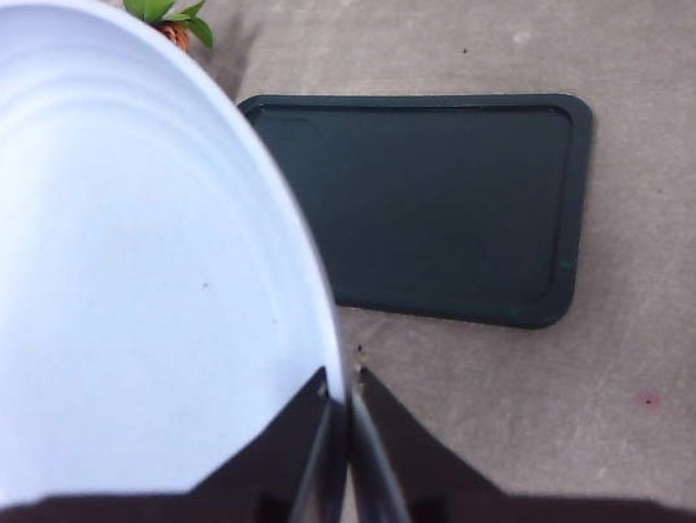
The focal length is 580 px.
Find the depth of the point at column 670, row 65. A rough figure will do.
38 centimeters
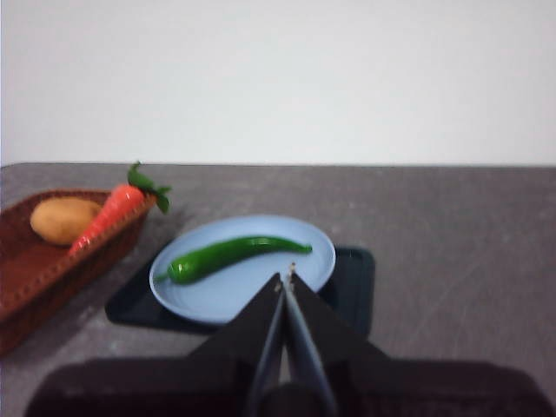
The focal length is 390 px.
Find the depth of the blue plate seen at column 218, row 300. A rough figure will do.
41 centimeters
